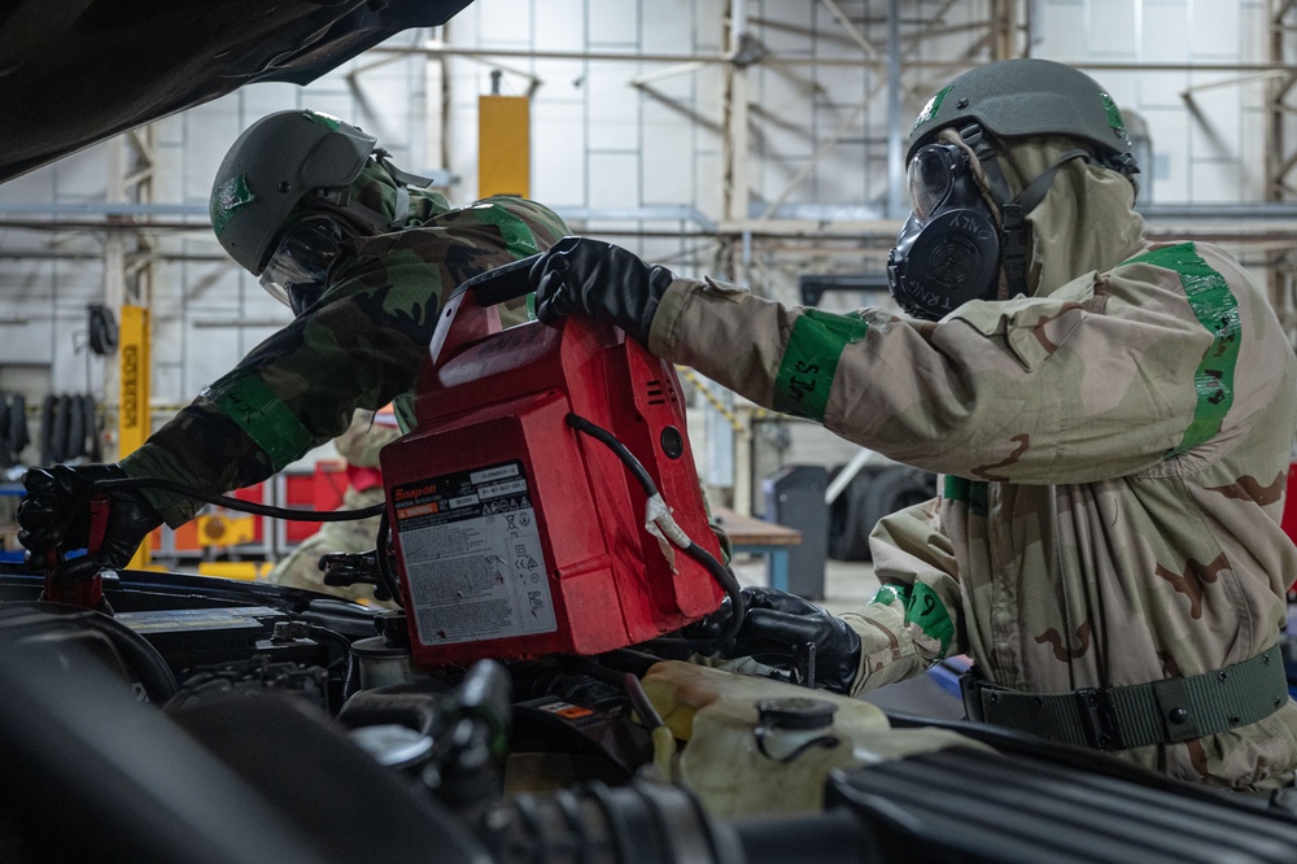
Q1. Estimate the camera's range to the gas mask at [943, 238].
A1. 194.3cm.

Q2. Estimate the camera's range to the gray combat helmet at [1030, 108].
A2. 193.2cm.

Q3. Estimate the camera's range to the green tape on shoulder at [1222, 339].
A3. 168.0cm.

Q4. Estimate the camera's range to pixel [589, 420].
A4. 165.6cm.

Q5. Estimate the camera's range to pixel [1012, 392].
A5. 159.8cm.

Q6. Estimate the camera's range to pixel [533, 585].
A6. 162.5cm.

